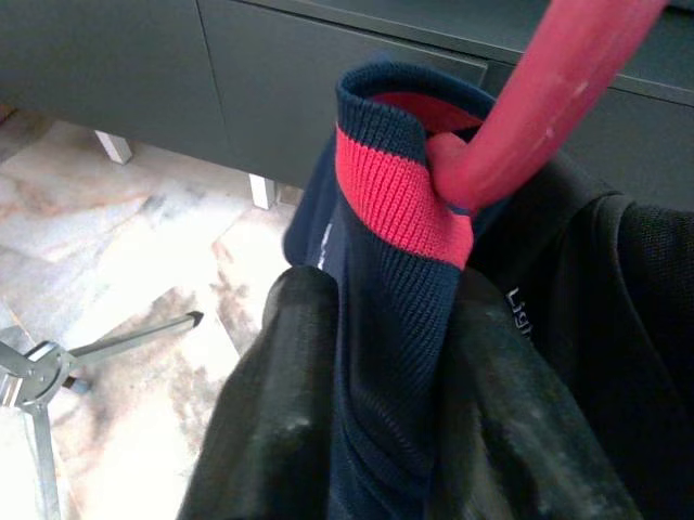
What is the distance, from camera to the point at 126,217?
0.98 metres

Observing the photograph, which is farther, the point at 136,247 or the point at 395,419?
the point at 136,247

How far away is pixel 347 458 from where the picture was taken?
9.3 cm

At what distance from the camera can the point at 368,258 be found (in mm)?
69

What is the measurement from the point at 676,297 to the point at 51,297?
1.03 metres

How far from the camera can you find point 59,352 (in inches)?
20.95

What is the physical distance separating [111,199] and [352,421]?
3.549ft

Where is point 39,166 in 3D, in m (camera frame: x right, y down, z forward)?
(-0.750, -0.218, 1.037)

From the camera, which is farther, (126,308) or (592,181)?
(126,308)

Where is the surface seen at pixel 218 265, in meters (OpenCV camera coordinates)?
(-0.283, 0.019, 0.925)

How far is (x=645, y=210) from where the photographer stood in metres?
0.12

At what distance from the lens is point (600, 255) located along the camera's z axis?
119mm

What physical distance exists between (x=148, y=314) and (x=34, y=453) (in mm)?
353

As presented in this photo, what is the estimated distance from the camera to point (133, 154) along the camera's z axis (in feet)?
3.52

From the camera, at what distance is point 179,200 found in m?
1.01

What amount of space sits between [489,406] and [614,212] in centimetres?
8.6

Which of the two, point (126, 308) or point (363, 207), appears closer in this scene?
point (363, 207)
